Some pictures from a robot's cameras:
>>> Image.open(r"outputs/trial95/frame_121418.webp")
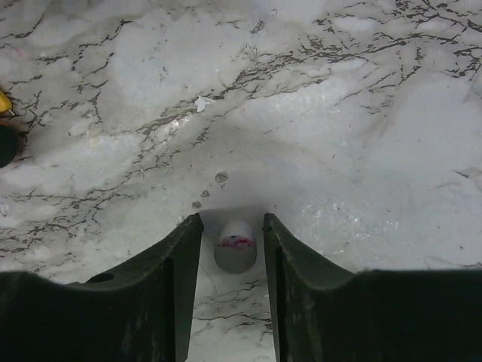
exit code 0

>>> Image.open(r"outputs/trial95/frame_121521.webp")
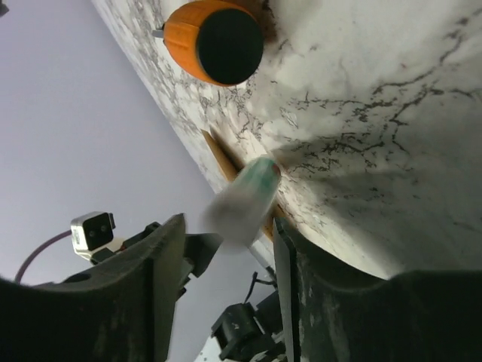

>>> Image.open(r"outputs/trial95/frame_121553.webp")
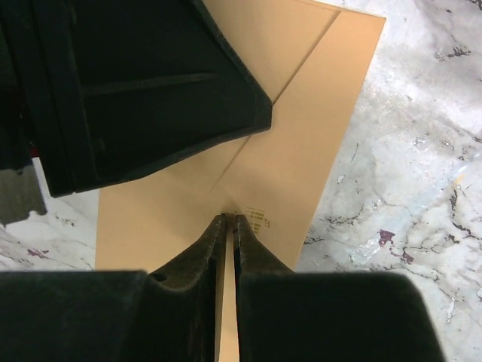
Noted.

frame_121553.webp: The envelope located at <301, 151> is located two inches from the end effector's fingertips.
